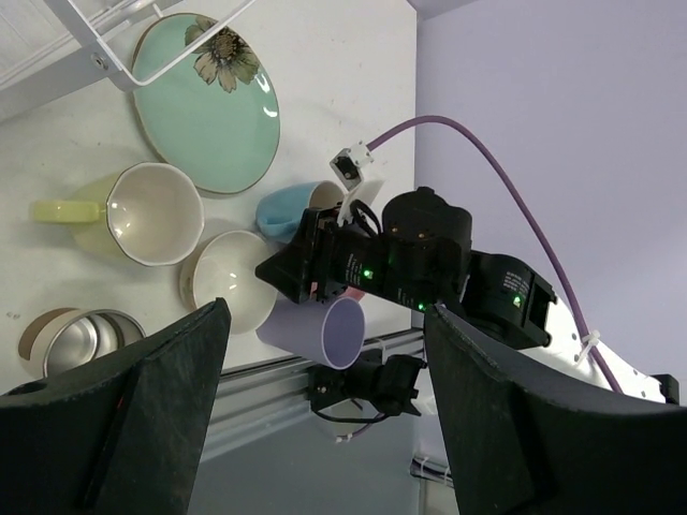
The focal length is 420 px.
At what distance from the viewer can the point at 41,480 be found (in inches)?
2.40

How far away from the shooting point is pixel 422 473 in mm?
919

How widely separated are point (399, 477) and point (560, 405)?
93.7 cm

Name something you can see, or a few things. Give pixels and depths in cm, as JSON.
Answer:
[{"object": "mint-green plate", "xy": [205, 102], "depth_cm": 48.5}]

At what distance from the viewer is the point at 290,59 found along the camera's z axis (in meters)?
0.60

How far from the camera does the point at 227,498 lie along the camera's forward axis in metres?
0.53

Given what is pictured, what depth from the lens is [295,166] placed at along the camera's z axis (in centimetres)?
61.7

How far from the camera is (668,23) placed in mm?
688

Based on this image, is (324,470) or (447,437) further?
(324,470)

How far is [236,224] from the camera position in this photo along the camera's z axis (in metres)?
0.54

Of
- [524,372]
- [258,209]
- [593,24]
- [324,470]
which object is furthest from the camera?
[593,24]

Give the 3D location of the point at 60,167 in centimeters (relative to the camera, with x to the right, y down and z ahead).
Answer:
(-25.4, -8.3, 37.5)

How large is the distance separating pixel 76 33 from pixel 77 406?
17.6cm

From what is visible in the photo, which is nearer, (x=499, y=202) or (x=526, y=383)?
(x=526, y=383)

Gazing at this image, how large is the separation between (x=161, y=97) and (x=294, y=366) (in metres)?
0.39

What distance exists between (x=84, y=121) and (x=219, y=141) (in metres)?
0.15

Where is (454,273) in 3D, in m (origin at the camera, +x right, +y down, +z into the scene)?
(0.090, 0.010, 0.335)

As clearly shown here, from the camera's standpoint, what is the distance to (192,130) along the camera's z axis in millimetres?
471
